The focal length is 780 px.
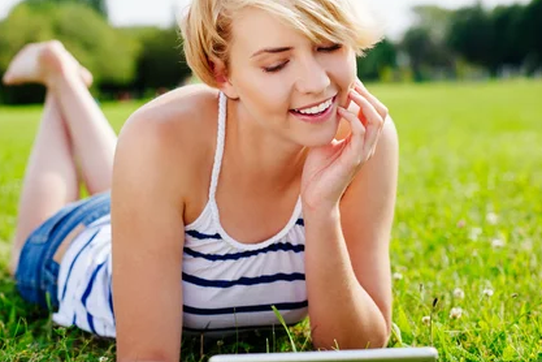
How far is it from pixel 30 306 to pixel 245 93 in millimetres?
1861

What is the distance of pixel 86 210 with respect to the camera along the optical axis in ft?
12.1

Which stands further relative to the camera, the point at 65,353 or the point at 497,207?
the point at 497,207

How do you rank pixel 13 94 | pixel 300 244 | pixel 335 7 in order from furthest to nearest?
pixel 13 94, pixel 300 244, pixel 335 7

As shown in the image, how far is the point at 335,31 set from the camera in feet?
7.23

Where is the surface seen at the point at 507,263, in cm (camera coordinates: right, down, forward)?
(109, 38, 361)

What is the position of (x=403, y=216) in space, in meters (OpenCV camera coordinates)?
(0.83, 0.22, 4.89)

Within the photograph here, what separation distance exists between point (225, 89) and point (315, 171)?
386mm

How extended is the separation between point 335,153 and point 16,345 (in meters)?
1.36

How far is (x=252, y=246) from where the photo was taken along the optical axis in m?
2.67

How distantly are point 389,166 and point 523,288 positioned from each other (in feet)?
3.22

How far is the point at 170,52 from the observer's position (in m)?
76.4

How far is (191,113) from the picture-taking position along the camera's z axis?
2550mm

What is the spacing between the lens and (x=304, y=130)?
91.4 inches

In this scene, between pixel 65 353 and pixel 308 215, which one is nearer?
pixel 308 215

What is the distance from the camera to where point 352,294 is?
2.49 m

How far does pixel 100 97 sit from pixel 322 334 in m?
68.2

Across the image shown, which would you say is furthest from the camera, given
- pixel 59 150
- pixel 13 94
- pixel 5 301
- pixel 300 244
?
pixel 13 94

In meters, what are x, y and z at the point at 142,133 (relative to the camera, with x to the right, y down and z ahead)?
(-0.40, -0.15, 2.43)

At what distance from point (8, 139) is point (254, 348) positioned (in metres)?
12.2

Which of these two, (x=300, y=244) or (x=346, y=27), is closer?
(x=346, y=27)

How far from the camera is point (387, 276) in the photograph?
109 inches

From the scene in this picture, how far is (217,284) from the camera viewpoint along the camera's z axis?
8.98 feet
